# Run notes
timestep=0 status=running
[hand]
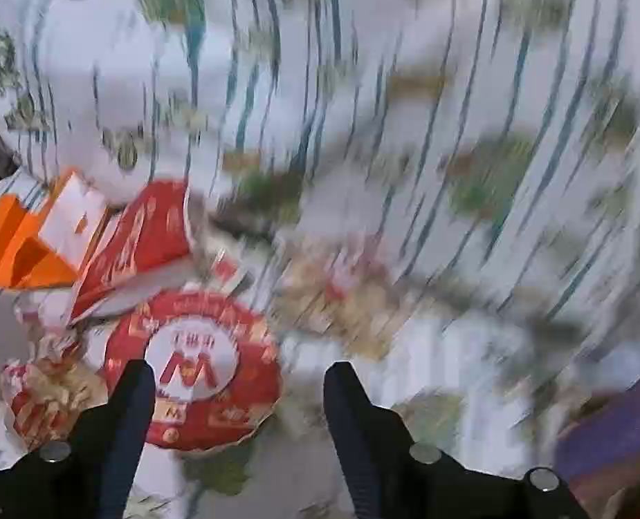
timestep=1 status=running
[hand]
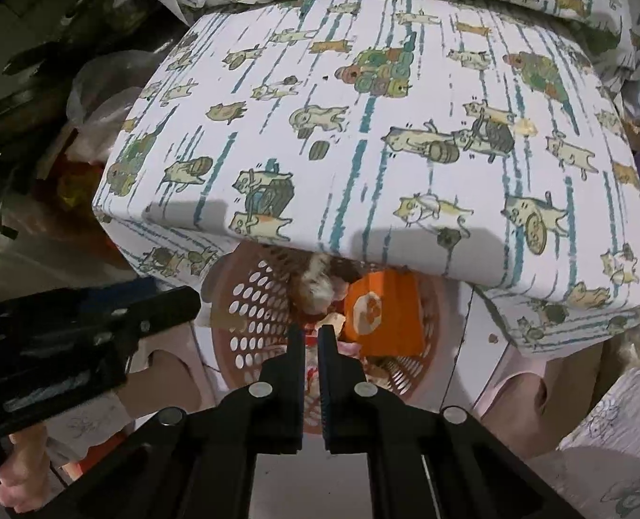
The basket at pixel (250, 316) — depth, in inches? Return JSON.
{"estimate_in": 13.6}
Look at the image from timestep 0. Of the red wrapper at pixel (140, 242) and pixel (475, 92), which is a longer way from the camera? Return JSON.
{"estimate": "red wrapper at pixel (140, 242)"}
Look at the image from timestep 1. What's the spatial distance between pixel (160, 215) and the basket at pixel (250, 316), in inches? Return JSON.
{"estimate_in": 7.0}
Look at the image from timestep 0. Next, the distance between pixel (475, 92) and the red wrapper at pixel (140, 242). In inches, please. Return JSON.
{"estimate_in": 9.4}
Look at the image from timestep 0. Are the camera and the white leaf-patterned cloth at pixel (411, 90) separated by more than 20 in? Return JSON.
{"estimate": false}
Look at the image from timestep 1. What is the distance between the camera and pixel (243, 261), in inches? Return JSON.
{"estimate_in": 12.8}
